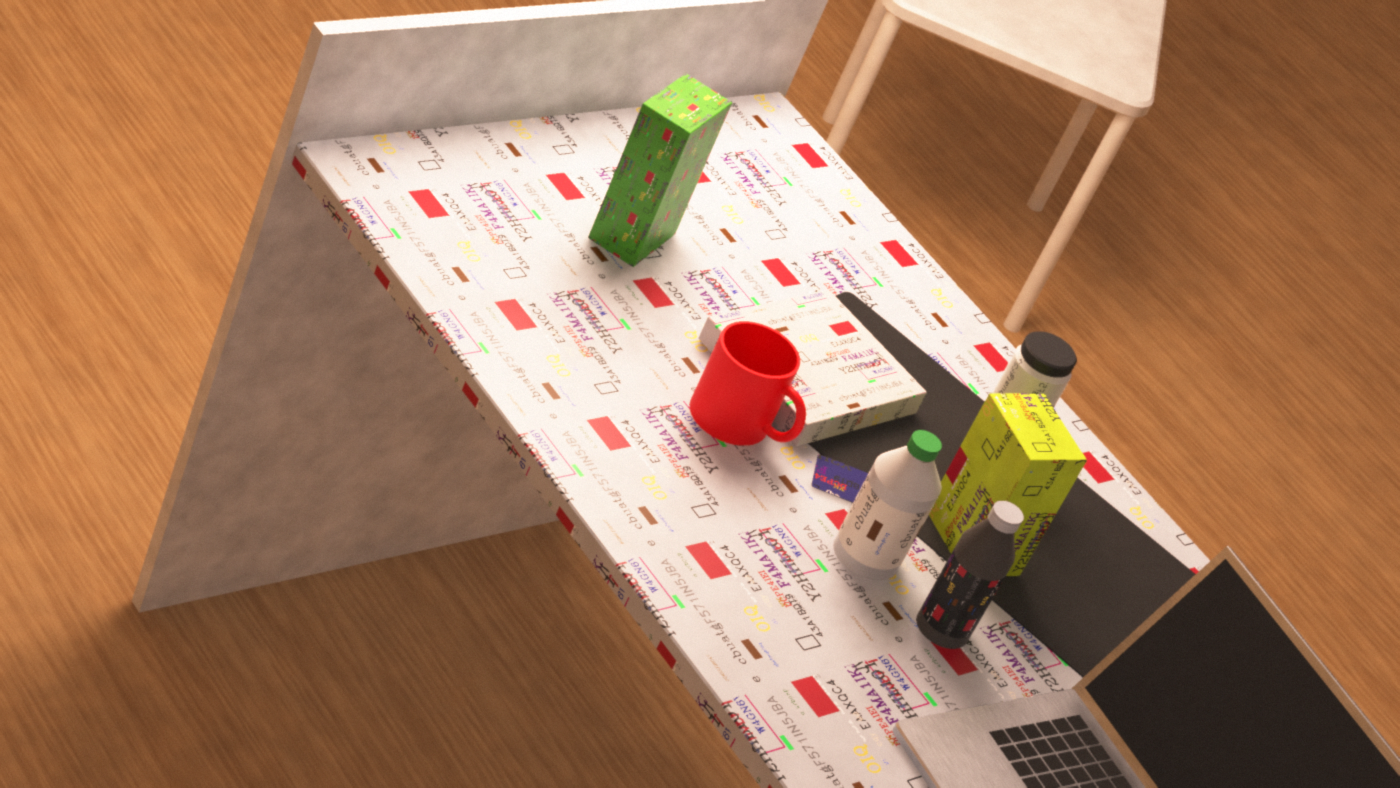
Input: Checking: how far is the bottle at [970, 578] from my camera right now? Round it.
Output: Around 2.6 metres
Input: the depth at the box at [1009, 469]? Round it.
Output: Around 2.6 metres
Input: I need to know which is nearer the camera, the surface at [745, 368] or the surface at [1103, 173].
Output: The surface at [745, 368]
